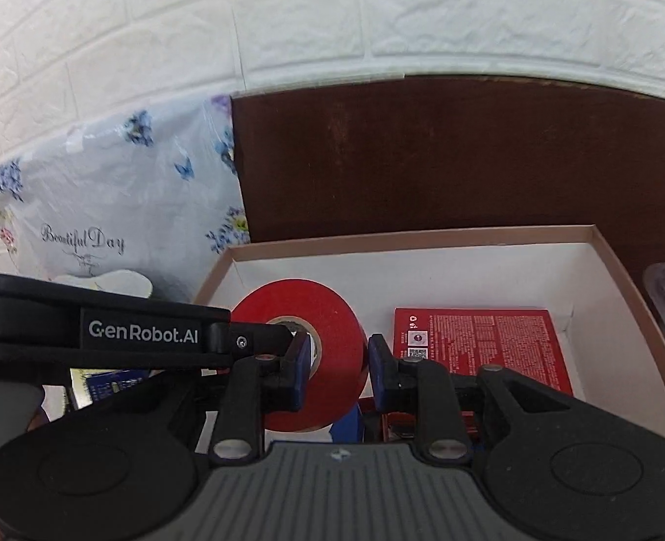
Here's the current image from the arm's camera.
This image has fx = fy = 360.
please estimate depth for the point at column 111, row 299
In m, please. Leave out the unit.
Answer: 0.076
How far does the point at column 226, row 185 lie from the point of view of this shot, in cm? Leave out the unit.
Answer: 27.3
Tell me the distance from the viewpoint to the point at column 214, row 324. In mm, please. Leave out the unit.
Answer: 105
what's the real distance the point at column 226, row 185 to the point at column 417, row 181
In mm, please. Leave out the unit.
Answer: 145
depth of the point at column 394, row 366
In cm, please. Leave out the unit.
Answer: 10.3
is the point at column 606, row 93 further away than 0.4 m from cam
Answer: no
